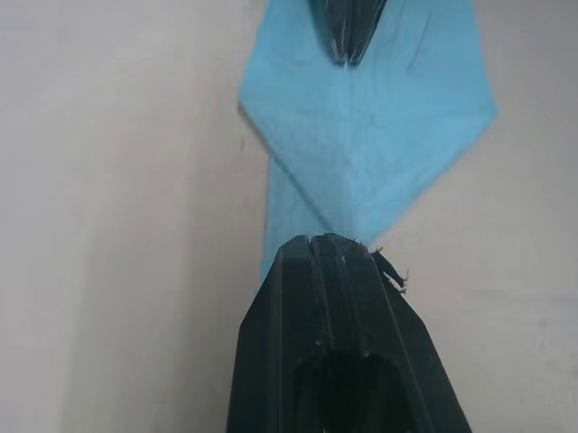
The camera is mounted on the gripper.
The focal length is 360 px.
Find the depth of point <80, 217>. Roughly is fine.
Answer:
13 cm
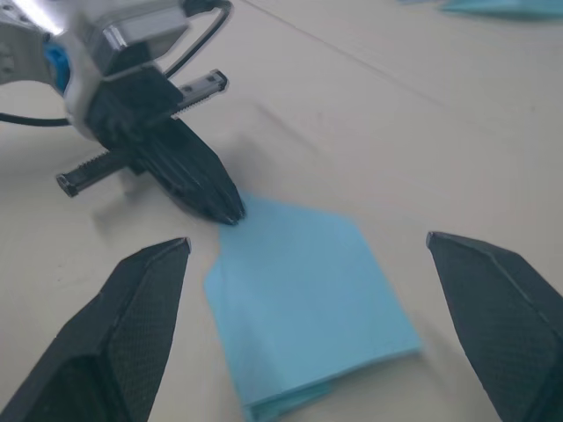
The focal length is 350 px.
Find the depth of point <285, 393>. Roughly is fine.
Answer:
13 cm
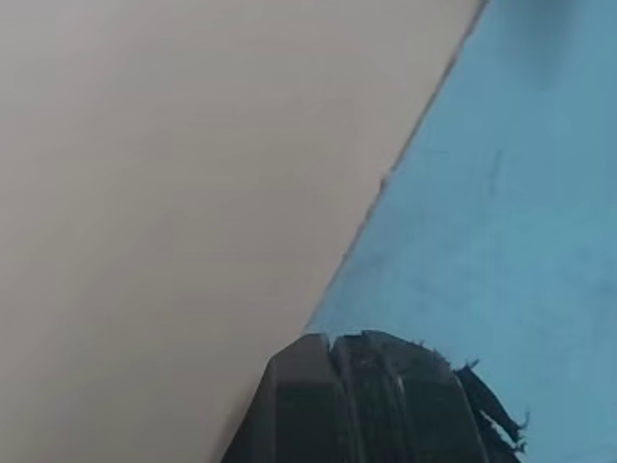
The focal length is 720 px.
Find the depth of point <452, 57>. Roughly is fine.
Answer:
14 cm
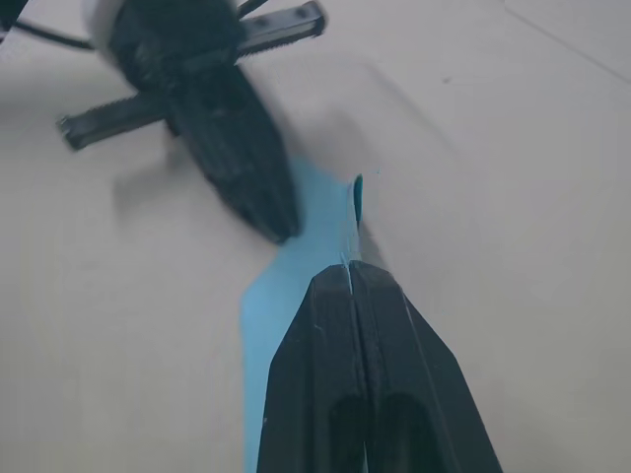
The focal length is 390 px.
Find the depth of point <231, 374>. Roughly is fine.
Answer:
13 cm
